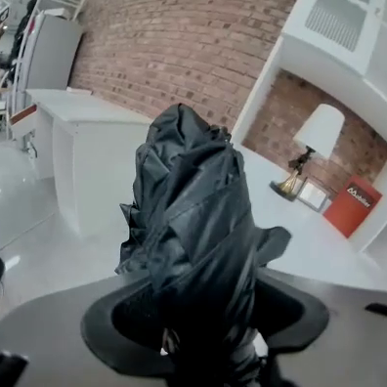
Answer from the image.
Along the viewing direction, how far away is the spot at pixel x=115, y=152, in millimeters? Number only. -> 768
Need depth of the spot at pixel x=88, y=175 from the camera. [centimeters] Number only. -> 68.1
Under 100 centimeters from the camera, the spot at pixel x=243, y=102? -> Yes
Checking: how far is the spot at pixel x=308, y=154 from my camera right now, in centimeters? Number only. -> 45.7
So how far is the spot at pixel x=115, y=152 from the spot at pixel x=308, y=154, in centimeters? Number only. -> 92.3
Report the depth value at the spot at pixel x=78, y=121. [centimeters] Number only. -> 49.3
